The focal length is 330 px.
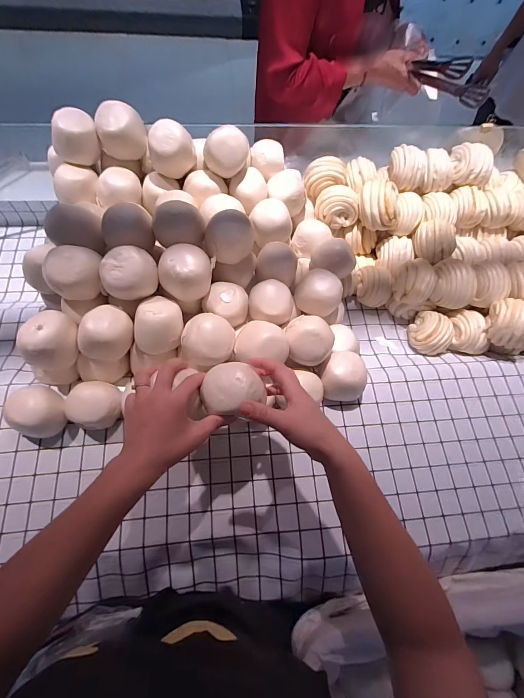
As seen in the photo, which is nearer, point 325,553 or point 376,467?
point 325,553

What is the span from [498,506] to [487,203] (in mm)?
664

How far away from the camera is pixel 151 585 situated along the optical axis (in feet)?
1.732

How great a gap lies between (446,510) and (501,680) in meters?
0.345

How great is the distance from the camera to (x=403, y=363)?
0.696m

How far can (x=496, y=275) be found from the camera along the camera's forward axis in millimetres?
710

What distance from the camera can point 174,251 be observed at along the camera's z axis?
1.796ft

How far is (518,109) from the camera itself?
1.481m

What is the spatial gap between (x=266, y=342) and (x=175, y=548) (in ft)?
1.194

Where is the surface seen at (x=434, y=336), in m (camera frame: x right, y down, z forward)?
(0.366, -0.026, 0.697)

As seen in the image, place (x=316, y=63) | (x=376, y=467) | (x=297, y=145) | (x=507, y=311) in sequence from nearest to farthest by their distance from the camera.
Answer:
(x=376, y=467)
(x=507, y=311)
(x=316, y=63)
(x=297, y=145)

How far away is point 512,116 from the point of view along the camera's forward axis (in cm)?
150.7

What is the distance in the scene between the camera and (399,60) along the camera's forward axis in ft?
2.593

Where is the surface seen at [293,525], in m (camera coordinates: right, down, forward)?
(0.051, 0.292, 0.543)

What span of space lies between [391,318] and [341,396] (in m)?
0.300

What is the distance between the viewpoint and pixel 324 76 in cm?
81.3

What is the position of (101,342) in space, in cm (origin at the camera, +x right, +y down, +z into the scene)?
(-26.5, -1.0, 54.1)

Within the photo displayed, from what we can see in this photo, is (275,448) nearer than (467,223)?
Yes

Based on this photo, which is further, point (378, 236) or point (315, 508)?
point (378, 236)

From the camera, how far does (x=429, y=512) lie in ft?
1.852

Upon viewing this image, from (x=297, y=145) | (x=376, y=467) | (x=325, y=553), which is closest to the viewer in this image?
(x=325, y=553)

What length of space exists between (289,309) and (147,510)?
42.4 cm

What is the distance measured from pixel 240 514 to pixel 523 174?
1062mm
